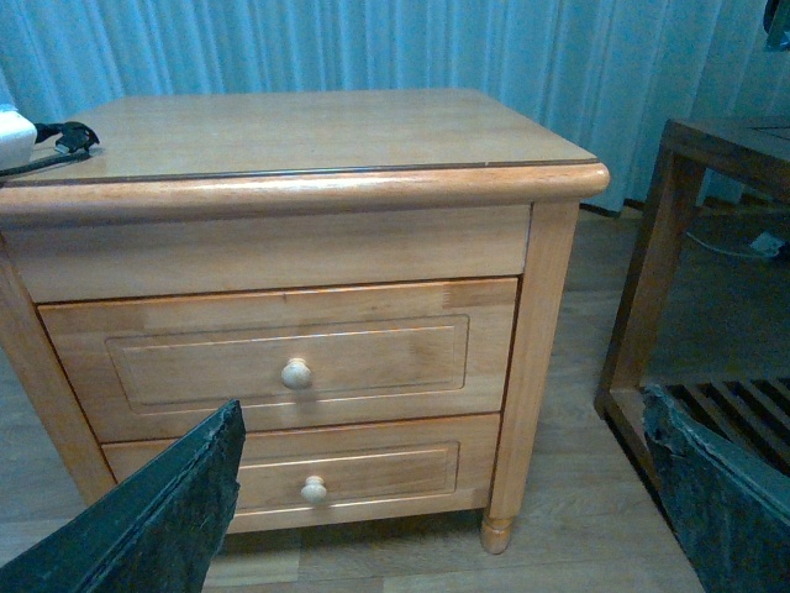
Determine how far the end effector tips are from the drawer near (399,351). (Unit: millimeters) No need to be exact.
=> 326
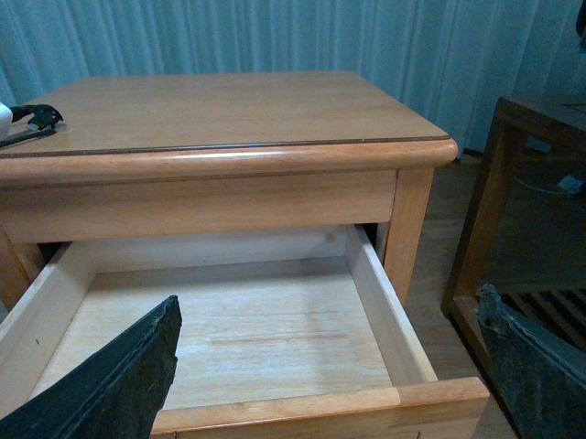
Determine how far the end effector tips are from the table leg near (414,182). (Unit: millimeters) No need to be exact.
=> 291
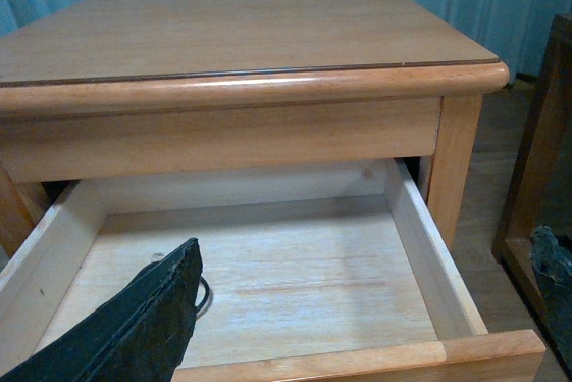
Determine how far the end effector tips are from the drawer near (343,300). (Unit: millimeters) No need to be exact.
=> 289
